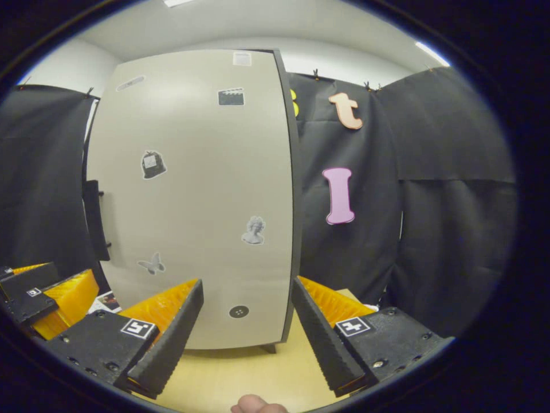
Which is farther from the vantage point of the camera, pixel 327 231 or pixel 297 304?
pixel 327 231

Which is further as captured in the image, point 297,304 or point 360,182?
point 360,182

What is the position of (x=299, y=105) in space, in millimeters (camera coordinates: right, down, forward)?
(146, -558, 776)

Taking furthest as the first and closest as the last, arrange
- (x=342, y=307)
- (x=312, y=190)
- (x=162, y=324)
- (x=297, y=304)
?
(x=312, y=190) → (x=297, y=304) → (x=342, y=307) → (x=162, y=324)

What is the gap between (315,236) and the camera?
30.28 inches

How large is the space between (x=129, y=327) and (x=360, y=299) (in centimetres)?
112.8

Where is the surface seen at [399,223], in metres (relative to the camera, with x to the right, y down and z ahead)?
(0.687, 0.099, 0.832)

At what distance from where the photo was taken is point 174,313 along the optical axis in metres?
0.080

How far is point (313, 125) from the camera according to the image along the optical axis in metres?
0.786

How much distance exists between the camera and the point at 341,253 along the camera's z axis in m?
0.798

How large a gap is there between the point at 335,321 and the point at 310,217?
0.695m

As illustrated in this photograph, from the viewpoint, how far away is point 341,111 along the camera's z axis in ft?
2.600

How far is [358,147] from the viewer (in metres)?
0.807

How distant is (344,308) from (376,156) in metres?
0.944

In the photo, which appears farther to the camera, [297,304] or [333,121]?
[333,121]

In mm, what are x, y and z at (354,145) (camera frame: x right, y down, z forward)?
(407, -334, 806)

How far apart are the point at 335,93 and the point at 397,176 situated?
600 millimetres

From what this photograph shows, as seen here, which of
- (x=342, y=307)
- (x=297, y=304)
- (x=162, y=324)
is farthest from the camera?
(x=297, y=304)

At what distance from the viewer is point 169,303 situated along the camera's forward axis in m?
0.090

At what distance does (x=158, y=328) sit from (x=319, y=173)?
806 millimetres

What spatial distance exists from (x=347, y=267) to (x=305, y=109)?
0.890 meters

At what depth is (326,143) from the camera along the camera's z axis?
79.3cm

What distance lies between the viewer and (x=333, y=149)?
0.797 m
